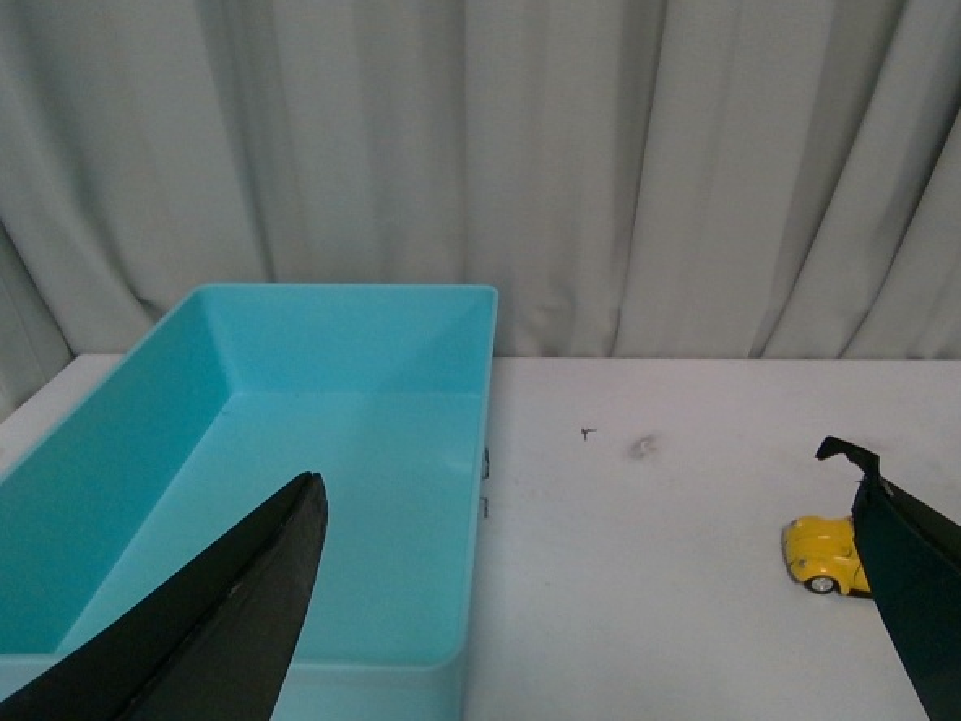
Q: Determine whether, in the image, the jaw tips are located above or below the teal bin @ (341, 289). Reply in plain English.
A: The jaw tips appear below the teal bin @ (341, 289) in the image.
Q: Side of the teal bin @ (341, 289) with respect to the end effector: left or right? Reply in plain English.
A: Relative to the gripper, the teal bin @ (341, 289) is on the left.
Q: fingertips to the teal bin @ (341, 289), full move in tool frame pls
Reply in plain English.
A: The hand-frame displacement from the fingertips to the teal bin @ (341, 289) is 147 millimetres left, 150 millimetres down and 383 millimetres forward.
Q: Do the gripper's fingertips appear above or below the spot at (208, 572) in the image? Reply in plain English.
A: The gripper's fingertips appear above the spot at (208, 572) in the image.
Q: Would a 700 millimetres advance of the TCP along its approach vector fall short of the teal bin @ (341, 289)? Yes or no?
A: no
